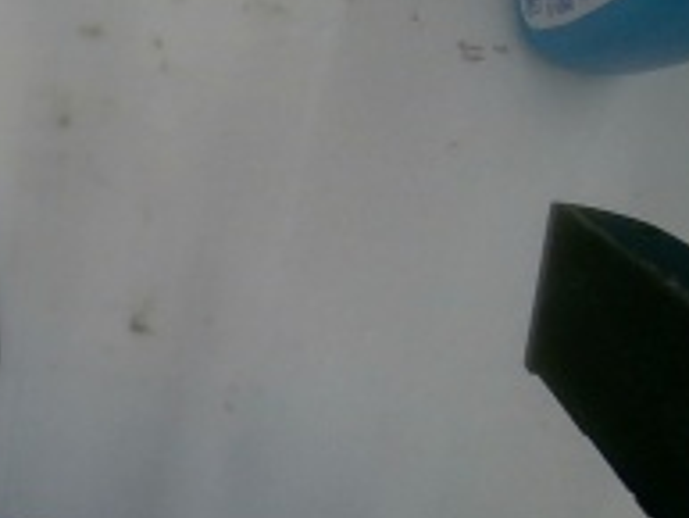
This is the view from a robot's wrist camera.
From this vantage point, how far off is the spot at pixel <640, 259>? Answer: 0.087 metres
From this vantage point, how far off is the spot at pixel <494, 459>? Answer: 0.283 metres
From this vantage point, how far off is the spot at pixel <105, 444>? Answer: 0.270 metres
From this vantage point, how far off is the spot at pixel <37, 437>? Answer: 0.267 metres
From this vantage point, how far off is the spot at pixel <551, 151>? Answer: 0.268 metres
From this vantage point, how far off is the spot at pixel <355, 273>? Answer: 0.268 metres
